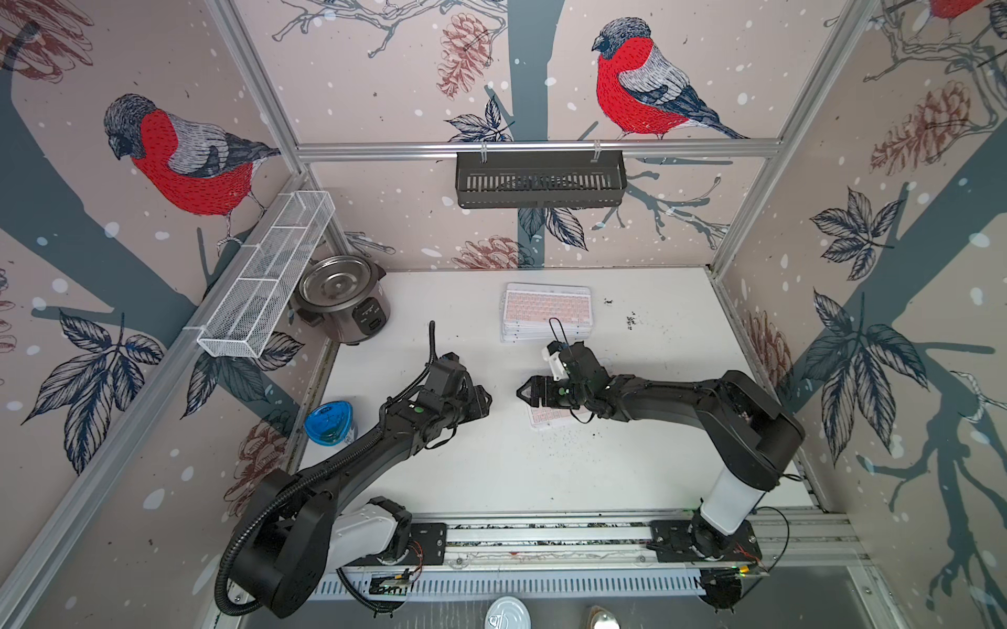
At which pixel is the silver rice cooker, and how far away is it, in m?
(343, 294), 1.006 m
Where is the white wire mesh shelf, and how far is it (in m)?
(258, 286), 0.773 m
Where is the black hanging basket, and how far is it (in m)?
(484, 180), 0.957 m
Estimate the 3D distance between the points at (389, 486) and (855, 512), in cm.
95.9
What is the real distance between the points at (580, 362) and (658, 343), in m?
0.444
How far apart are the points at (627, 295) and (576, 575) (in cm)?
73.8
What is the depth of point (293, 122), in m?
0.910
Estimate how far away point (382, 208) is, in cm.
110.1
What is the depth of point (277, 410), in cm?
90.1
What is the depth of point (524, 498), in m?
0.801
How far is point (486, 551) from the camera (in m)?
0.738
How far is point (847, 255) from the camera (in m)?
0.738
